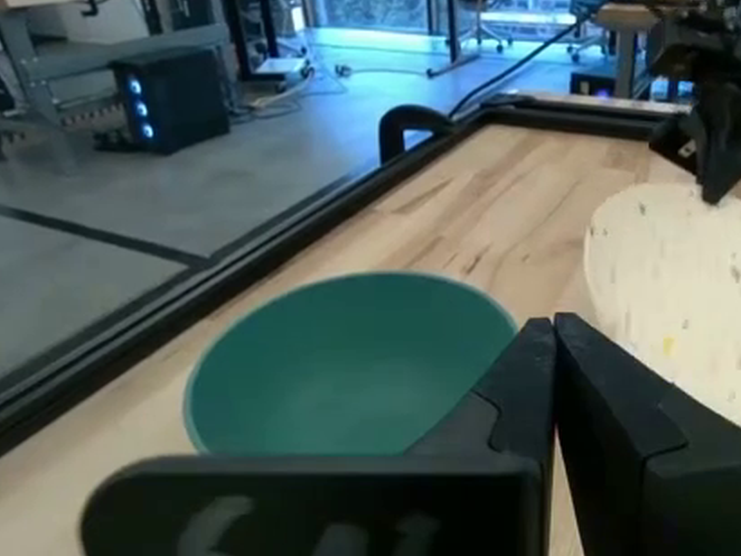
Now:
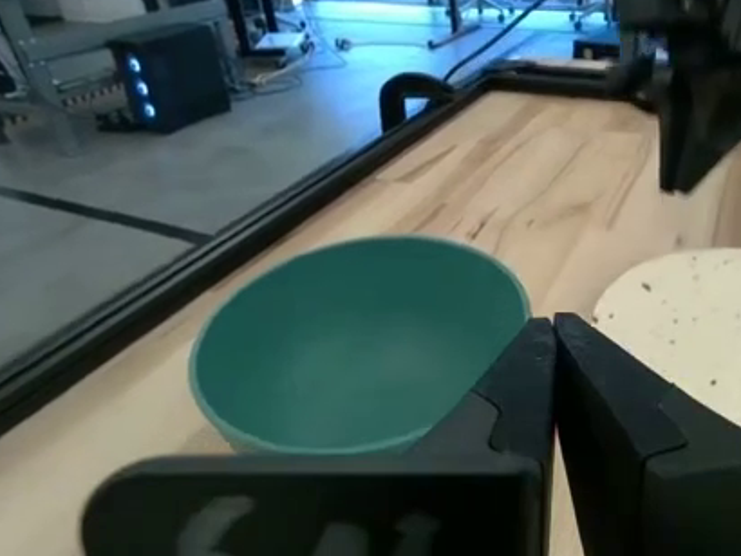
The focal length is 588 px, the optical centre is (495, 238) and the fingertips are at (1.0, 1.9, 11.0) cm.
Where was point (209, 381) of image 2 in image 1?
[204, 410]
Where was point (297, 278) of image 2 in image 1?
[294, 310]
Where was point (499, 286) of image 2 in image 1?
[492, 322]
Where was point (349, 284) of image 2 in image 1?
[346, 317]
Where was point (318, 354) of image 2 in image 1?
[311, 390]
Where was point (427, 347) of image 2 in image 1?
[419, 382]
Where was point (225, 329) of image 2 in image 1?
[222, 359]
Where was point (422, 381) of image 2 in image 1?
[411, 414]
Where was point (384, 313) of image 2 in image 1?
[378, 347]
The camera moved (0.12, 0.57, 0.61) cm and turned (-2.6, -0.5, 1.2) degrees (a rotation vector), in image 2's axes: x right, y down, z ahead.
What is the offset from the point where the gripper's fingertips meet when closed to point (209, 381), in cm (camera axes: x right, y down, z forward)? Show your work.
Match in image 1: (204, 410)
Lens distortion: small
Without the rotation = (204, 410) rotated by (2.6, 0.5, -1.2) degrees = (217, 387)
Parallax in x = 217 - 209 = 8 px, too small to triangulate
Depth by eye ~ 25.0 cm
Right of the camera = (x - centre x) * depth / focal length = (209 - 495) * 25.0 / 588 = -12.2 cm
Down from the camera = (y - centre y) * depth / focal length = (381 - 238) * 25.0 / 588 = 6.1 cm
Offset = (right, down, depth) - fingertips = (-12.2, 6.1, 25.0) - (1.0, 1.9, 11.0) = (-13.2, 4.2, 14.0) cm
Between the fingers? no
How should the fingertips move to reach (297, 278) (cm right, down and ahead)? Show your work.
Match in image 1: (294, 310)
Lens distortion: small
Without the rotation = (294, 310) rotated by (2.6, 0.5, -1.2) degrees = (302, 287)
Parallax in y = 287 - 278 = 9 px, too small to triangulate
Depth by eye ~ 30.9 cm
Right of the camera = (x - centre x) * depth / focal length = (297 - 495) * 30.9 / 588 = -10.4 cm
Down from the camera = (y - centre y) * depth / focal length = (278 - 238) * 30.9 / 588 = 2.1 cm
Offset = (right, down, depth) - fingertips = (-10.4, 2.1, 30.9) - (1.0, 1.9, 11.0) = (-11.4, 0.2, 19.9) cm
Between the fingers? no
